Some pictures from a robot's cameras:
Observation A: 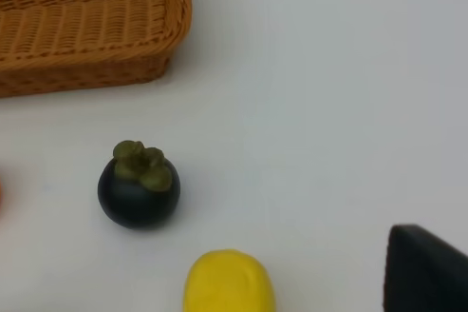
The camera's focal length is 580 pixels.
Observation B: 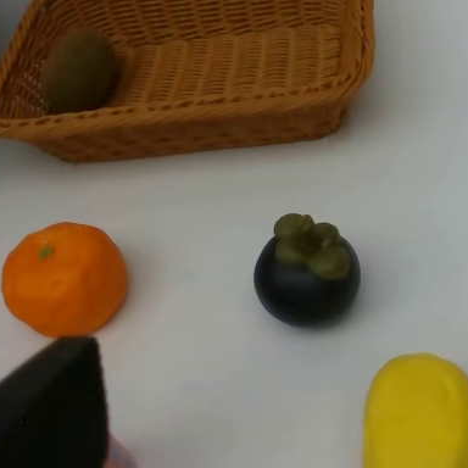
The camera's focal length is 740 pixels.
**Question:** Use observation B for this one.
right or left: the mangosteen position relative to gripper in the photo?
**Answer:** left

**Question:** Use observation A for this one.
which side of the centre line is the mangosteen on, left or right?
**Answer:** left

